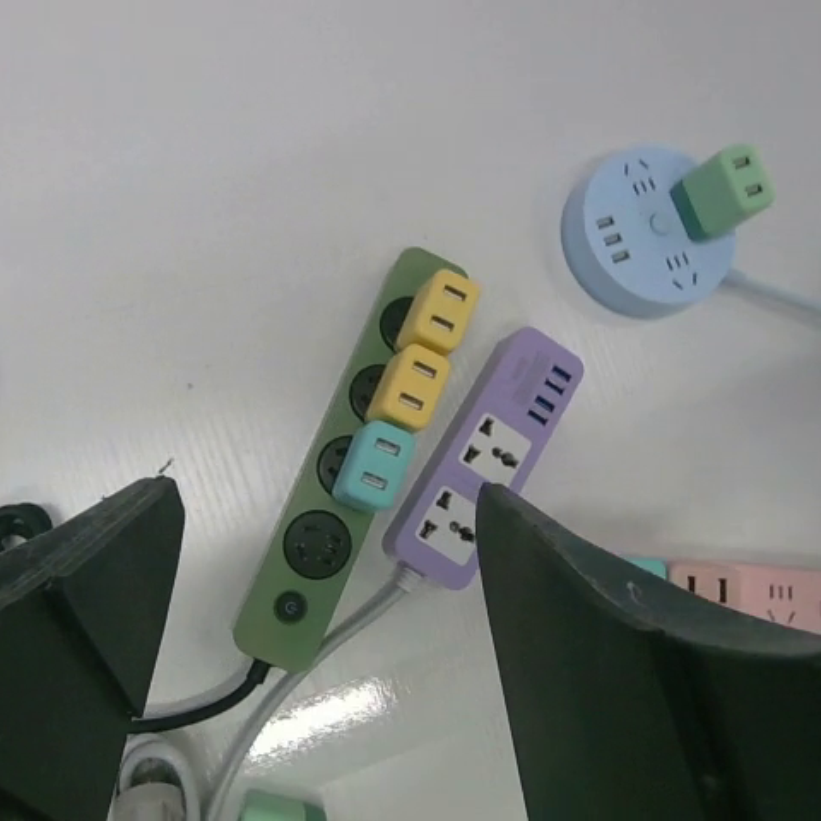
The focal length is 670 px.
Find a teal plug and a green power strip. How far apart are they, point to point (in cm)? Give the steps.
Teal plug: at (378, 466), depth ≈ 32.3 cm
Green power strip: at (305, 567), depth ≈ 35.6 cm
Gap in the image plane ≈ 6.7 cm
Depth gap = 35.6 − 32.3 = 3.3 cm
Straight-line distance = √(gap in the image plane² + depth gap²) = √(6.7² + 3.3²) = 7.5 cm
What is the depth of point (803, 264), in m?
0.471
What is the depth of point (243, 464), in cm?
38.9
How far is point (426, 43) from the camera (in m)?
0.453
